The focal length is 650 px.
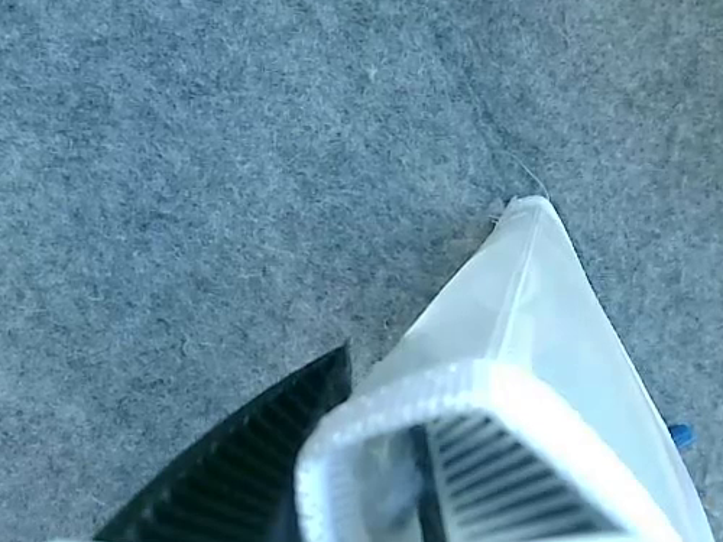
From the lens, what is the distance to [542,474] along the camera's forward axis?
3.72 inches

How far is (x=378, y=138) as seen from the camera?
0.877ft

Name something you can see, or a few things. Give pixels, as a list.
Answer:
- white translucent pouch [544,331]

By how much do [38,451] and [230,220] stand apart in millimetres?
125

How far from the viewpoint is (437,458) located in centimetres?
10.0

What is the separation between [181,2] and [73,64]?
0.159ft

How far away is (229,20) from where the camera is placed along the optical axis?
258 mm

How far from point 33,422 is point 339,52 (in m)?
0.196

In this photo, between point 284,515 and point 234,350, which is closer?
point 284,515

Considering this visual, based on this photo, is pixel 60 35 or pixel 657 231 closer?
pixel 60 35

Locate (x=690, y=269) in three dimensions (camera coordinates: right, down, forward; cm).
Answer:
(14.2, -0.1, 28.2)

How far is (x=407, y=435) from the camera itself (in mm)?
108

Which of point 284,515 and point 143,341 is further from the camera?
point 143,341

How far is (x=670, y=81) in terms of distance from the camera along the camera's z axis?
27.2 centimetres

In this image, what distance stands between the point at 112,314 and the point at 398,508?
196 mm

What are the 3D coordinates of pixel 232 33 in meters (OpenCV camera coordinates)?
(-0.051, -0.093, 0.259)

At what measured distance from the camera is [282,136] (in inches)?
10.42

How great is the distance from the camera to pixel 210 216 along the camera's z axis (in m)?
0.267
